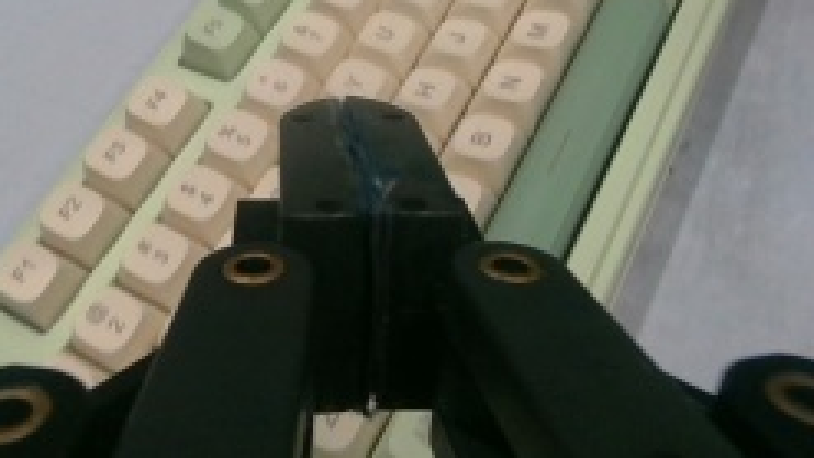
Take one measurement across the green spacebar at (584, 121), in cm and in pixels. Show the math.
True span ≈ 1.7 cm
Edges: (552, 105), (617, 138)
Apparent span = sqrt((617 - 552)^2 + (138 - 105)^2) = 73 px
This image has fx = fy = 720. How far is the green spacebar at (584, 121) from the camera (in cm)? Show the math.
Distance from the camera = focal length * true span / apparent span = 720 * 1.7 / 73 = 16.8 cm
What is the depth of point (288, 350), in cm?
6.7
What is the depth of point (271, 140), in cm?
18.6
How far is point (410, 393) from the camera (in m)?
0.09
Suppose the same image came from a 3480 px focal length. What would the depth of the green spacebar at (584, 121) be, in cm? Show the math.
Distance from the camera = focal length * true span / apparent span = 3480 * 1.7 / 73 = 81.0 cm
